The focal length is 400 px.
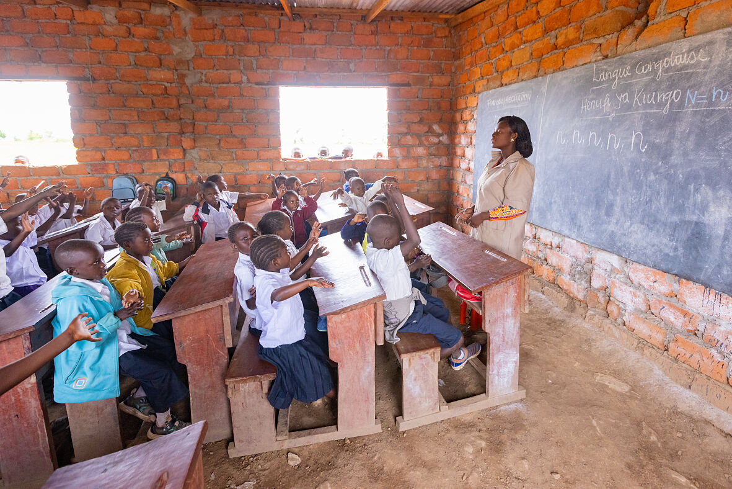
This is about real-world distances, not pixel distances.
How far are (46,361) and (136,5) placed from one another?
15.8 ft

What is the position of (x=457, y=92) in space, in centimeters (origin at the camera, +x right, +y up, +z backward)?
(118, 197, -516)

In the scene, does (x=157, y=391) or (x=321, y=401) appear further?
(x=321, y=401)

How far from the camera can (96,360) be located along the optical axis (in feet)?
5.74

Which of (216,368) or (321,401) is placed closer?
(216,368)

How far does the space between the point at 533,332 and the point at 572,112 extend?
5.71ft

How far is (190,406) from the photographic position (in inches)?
79.5

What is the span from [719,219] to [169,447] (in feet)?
8.78

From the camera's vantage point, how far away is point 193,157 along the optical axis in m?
4.95

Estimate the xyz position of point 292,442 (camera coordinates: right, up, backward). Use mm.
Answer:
(-363, -974, -1966)

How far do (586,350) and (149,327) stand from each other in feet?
9.16

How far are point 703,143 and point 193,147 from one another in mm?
4856

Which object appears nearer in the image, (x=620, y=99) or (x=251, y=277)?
(x=251, y=277)

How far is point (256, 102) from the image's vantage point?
16.1 feet

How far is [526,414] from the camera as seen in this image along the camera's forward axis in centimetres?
216

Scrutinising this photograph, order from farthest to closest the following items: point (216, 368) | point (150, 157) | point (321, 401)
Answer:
point (150, 157) > point (321, 401) > point (216, 368)

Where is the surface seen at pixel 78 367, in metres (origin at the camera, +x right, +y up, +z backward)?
(-1.24, -0.53, -1.72)

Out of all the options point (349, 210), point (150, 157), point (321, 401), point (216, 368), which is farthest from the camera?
point (150, 157)

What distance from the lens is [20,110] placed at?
6652 mm

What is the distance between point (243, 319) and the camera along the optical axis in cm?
346

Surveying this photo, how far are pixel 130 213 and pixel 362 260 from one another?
66.1 inches

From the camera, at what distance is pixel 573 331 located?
9.91 feet

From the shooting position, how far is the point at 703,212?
218 cm
